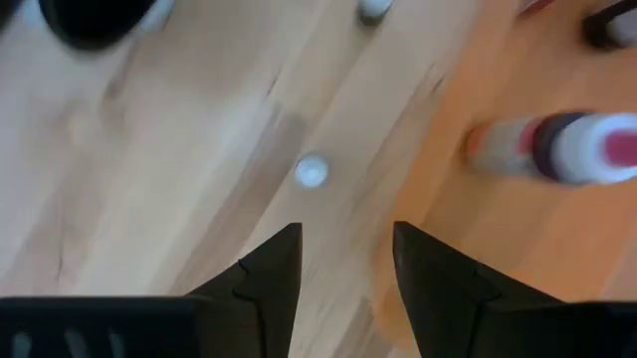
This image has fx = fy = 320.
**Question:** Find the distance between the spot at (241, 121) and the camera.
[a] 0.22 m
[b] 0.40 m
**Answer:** [a]

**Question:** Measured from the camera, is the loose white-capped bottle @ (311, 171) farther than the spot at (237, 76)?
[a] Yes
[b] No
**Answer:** [b]

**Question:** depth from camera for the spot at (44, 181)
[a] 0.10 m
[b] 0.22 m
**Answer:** [b]

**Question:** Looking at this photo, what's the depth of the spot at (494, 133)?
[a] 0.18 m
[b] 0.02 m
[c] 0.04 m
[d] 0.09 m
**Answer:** [a]

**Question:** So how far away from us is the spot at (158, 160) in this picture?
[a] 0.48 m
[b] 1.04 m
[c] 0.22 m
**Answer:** [c]

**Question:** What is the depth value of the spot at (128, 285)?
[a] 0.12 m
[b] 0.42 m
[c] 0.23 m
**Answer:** [c]

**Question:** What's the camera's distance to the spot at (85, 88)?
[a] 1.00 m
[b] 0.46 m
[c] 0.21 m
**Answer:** [c]

